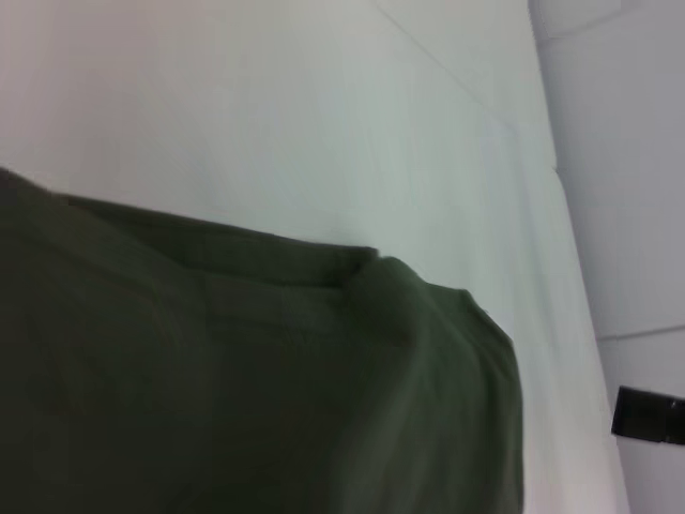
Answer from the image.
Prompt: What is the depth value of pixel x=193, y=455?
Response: Approximately 20.9 cm

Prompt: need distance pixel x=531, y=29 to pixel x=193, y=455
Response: Approximately 76.9 cm

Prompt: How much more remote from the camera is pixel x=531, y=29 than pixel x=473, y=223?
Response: Approximately 33.7 cm

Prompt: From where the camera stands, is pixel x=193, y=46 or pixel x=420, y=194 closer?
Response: Pixel x=193, y=46

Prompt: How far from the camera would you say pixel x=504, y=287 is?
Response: Approximately 51.6 cm

